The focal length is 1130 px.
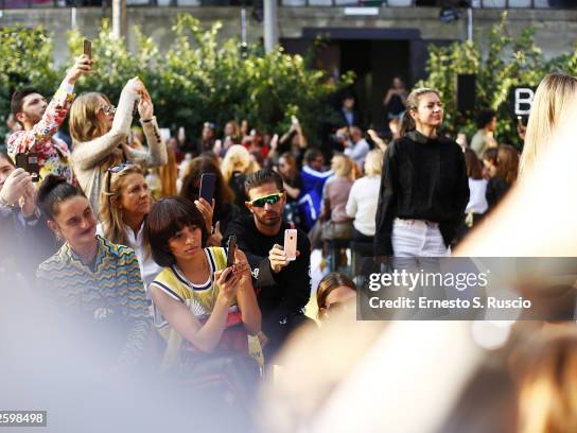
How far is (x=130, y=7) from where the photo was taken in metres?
25.0

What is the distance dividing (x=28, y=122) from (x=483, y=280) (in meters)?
3.35

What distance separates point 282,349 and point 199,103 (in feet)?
47.4

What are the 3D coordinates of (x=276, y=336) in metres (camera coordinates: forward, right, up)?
(5.11, -0.06, -0.54)

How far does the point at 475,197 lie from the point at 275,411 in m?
5.81

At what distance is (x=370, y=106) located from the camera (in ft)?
88.9

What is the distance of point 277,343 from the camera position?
5.08 m

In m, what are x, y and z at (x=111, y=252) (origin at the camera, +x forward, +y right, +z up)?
(4.47, -0.70, -0.14)

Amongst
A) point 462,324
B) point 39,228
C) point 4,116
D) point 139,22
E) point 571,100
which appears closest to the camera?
point 462,324

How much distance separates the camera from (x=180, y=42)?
2036 centimetres

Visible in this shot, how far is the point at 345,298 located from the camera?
484 cm

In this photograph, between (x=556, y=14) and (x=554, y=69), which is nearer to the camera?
(x=554, y=69)

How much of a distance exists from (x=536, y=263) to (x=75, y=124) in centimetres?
317

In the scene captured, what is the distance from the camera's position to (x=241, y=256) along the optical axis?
4.47m

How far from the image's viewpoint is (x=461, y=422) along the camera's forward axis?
6.85ft

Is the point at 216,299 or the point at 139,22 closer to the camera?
the point at 216,299

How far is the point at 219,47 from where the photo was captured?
24607mm

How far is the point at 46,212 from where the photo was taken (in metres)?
4.60

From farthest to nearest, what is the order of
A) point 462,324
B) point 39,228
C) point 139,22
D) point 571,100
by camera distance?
1. point 139,22
2. point 39,228
3. point 571,100
4. point 462,324

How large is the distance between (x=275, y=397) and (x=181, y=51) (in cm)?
1637

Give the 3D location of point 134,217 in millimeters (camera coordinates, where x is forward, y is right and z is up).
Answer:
(5518, -752, -3)

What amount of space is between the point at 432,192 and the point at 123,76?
1356 centimetres

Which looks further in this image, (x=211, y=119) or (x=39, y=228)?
(x=211, y=119)
